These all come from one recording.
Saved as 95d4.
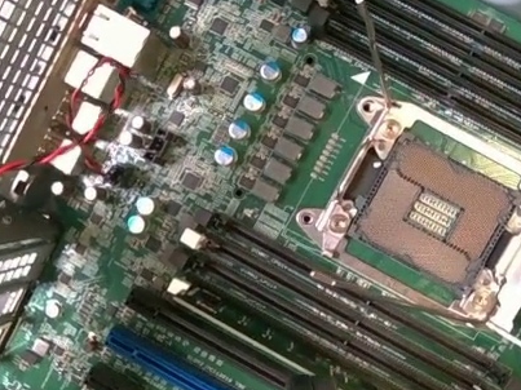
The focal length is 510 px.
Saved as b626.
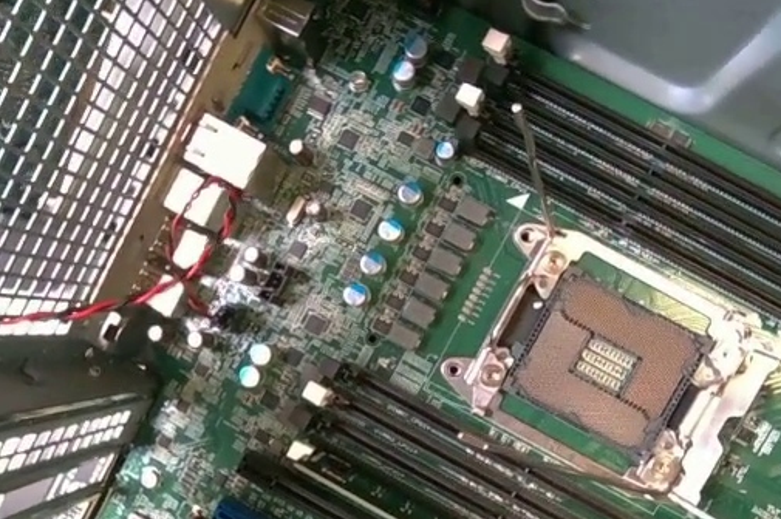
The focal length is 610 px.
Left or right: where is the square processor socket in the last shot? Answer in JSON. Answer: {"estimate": "right"}
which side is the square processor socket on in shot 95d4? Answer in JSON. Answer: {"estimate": "right"}
